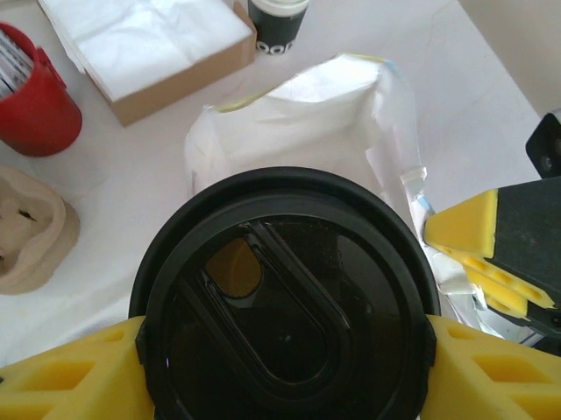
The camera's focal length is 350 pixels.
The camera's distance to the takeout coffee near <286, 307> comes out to 9.3 cm.
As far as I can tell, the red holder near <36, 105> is 34.5 cm from the camera.
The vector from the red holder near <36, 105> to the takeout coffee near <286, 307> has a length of 37.8 cm.
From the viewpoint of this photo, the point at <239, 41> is 44.3 cm away.
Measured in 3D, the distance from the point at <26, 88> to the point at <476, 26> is 69.0 cm.
